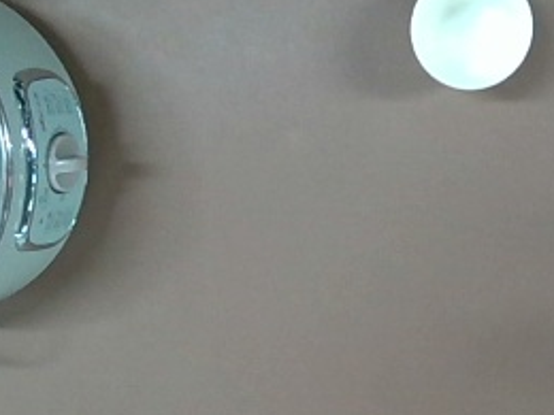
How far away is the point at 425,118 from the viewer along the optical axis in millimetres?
610

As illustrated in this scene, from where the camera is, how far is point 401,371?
2.088 ft

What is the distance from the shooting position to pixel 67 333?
683 mm

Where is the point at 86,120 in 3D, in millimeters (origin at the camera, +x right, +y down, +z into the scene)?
(-145, -67, 657)

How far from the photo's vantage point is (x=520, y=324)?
2.018ft

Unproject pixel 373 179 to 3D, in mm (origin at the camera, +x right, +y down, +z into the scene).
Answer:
(74, -21, 623)

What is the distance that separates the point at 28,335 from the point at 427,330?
32.1 centimetres

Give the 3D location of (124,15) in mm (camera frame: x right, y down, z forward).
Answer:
(-113, -144, 642)

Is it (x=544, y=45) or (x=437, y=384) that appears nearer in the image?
(x=544, y=45)

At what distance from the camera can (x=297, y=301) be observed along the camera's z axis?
64.5cm

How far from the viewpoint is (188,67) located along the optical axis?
0.638m

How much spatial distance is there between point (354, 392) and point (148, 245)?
199 millimetres

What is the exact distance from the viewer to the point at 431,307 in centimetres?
62.6

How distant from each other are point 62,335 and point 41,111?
208mm

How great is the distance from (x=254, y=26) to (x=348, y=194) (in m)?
0.144

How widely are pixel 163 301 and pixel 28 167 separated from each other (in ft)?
0.559

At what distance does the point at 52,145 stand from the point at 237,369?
8.97 inches

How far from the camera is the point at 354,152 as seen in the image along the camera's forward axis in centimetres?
62.3

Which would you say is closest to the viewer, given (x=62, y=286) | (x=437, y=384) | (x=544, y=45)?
(x=544, y=45)

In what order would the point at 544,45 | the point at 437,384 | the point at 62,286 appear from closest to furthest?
the point at 544,45
the point at 437,384
the point at 62,286

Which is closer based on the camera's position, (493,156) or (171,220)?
(493,156)

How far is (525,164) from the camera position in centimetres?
60.1

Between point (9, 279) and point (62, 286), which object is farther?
point (62, 286)
